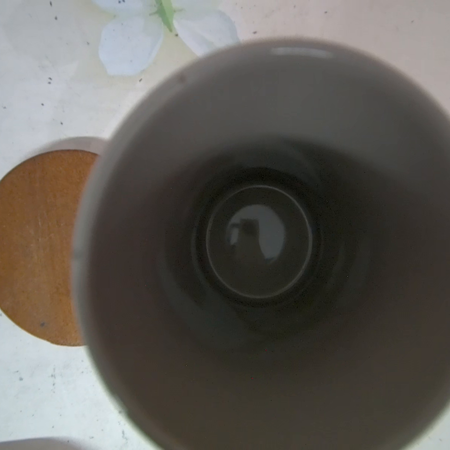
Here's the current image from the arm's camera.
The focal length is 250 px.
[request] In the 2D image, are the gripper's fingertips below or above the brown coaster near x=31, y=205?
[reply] below
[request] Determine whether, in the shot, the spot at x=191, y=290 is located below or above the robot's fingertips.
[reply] above
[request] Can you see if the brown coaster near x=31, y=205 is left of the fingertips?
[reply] yes
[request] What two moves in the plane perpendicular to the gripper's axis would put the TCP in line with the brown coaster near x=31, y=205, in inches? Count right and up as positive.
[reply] (-5.2, 1.5)
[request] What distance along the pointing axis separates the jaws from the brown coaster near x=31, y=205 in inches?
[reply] 3.2
